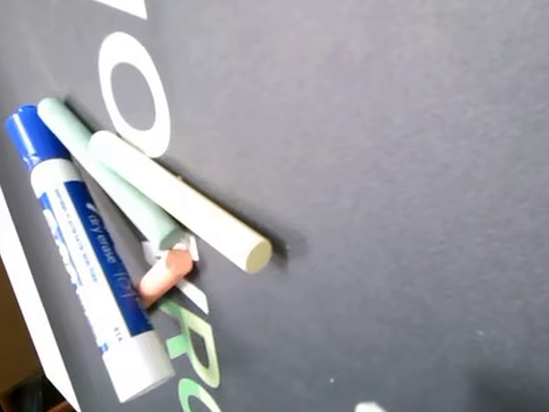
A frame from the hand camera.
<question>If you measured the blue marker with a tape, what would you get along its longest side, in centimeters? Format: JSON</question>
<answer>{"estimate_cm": 11.7}</answer>
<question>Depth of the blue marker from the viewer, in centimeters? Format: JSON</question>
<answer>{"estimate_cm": 15.8}</answer>
